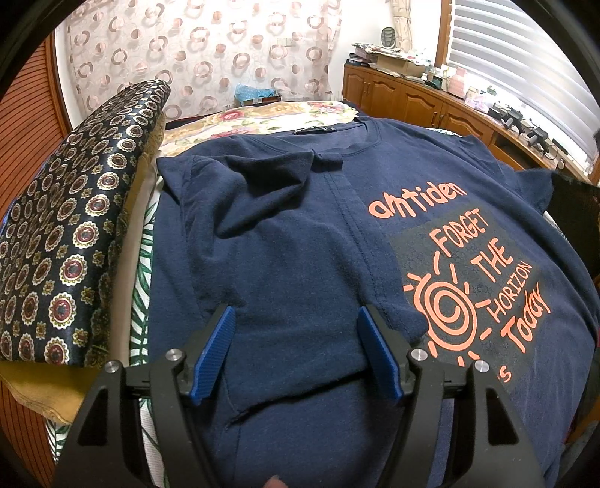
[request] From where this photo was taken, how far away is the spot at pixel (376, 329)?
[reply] It's 9 cm away.
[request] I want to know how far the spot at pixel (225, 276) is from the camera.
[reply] Somewhere near 13 cm.
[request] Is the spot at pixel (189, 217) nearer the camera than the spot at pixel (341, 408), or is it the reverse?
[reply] Closer: the spot at pixel (341, 408)
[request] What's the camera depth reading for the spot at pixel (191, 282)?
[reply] The camera is 13 cm from the spot at pixel (191, 282).
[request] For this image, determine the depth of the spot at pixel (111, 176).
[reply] It's about 10 cm away.
